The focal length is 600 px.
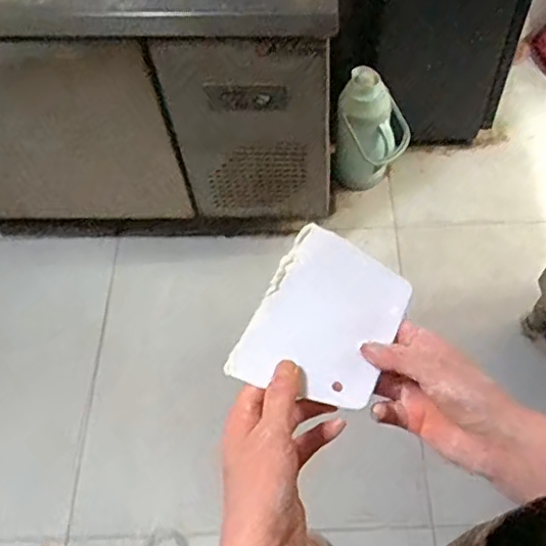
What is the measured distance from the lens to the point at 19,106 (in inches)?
52.75

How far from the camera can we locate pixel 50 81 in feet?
4.176

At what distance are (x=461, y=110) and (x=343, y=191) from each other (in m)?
0.404

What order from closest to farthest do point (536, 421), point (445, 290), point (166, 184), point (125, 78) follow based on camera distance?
1. point (536, 421)
2. point (125, 78)
3. point (166, 184)
4. point (445, 290)

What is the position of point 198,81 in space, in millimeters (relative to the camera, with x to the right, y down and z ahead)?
(-149, -388, 1228)

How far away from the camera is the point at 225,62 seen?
1.192 metres

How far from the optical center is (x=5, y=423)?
172.0 centimetres

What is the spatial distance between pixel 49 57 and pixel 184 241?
66.0 centimetres

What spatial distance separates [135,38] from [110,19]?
0.056 metres

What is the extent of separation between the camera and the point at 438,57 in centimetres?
158.7

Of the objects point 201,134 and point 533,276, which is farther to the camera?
point 533,276

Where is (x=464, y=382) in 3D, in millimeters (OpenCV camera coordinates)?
(120, 69, 373)

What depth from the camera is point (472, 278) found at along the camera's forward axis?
1.678 m

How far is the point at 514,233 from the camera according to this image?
170.0 cm

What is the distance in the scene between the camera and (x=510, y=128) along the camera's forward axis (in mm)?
1869

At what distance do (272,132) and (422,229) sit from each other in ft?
2.003

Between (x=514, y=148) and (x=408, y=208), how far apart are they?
39.6 centimetres

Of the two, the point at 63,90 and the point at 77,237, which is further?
the point at 77,237

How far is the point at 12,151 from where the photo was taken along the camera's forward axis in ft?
4.806

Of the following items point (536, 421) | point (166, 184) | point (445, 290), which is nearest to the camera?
point (536, 421)

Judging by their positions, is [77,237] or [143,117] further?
[77,237]

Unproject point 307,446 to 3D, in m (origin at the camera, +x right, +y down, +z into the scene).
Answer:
(0.024, 0.119, 0.416)

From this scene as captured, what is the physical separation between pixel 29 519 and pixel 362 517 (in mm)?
818
